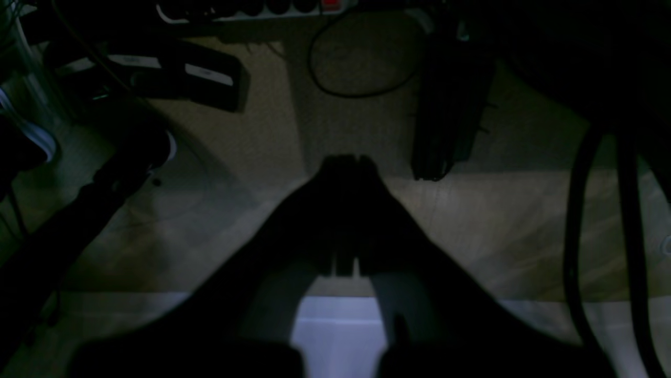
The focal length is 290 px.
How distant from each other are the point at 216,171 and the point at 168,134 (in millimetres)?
129

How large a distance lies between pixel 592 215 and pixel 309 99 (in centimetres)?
75.1

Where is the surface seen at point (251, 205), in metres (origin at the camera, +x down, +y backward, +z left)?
(0.036, -0.755, 0.237)

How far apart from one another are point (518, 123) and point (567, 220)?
35.0 centimetres

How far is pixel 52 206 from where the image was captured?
0.800 metres

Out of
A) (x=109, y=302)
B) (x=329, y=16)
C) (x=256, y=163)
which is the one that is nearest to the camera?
(x=329, y=16)

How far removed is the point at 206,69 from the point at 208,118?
125 mm

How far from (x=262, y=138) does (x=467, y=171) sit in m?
0.467

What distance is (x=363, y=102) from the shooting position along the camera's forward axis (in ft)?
1.794

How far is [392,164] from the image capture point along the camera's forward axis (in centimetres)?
63.9

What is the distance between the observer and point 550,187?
661 millimetres

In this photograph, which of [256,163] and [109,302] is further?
[109,302]

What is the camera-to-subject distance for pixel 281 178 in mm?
688

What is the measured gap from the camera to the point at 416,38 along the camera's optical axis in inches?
18.47

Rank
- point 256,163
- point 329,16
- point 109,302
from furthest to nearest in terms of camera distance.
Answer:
point 109,302 → point 256,163 → point 329,16

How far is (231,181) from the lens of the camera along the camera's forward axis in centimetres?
70.3

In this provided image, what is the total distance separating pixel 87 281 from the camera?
1.067 meters

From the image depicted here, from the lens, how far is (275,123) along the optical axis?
59.1 centimetres

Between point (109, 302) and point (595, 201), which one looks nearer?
point (595, 201)

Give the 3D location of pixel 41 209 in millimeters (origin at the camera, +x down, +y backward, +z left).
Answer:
(51, -808, 868)

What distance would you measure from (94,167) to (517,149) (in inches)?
39.07

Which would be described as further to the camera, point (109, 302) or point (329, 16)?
point (109, 302)

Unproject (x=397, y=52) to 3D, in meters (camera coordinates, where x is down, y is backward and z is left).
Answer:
(-0.237, -0.485, -0.096)
